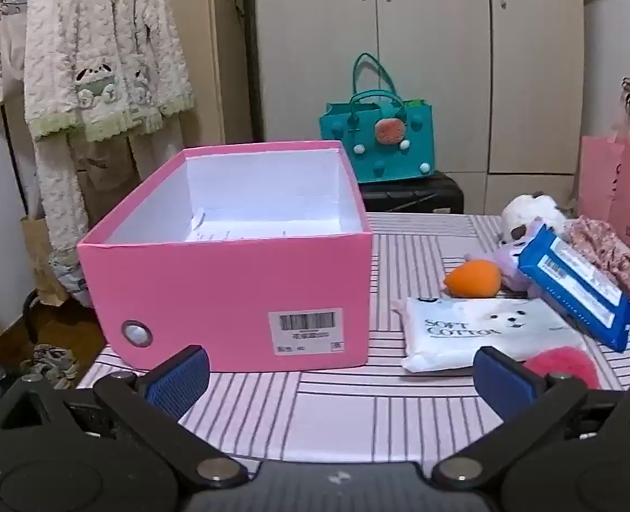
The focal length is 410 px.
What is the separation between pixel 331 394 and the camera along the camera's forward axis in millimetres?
279

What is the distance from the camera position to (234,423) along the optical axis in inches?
10.16

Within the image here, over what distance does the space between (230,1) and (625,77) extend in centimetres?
131.3

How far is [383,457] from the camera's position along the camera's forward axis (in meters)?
0.23

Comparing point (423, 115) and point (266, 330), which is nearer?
point (266, 330)

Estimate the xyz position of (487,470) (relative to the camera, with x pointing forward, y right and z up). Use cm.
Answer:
(5.6, 2.8, -3.5)

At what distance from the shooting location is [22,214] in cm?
130.5

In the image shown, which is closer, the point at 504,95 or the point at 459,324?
the point at 459,324

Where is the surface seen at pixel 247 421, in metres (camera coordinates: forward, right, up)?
(0.260, -0.046, -0.111)

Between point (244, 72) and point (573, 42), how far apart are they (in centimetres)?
115.7

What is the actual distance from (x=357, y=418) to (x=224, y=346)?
0.351ft

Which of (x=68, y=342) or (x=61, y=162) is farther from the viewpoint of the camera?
(x=68, y=342)

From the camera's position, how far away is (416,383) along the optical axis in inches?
11.12

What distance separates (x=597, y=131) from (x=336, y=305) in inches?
49.86

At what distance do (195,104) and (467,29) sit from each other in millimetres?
916

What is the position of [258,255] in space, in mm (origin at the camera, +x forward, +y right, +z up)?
(255, -35, 0)

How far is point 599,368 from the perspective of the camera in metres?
0.27

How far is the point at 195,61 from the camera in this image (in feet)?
4.03

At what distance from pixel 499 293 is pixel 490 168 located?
99.5cm

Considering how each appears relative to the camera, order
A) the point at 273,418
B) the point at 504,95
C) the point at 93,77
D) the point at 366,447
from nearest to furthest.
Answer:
the point at 366,447 < the point at 273,418 < the point at 93,77 < the point at 504,95

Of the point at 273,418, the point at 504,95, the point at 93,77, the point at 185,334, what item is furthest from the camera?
the point at 504,95

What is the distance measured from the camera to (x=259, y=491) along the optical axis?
55mm

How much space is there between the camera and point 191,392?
12.2cm
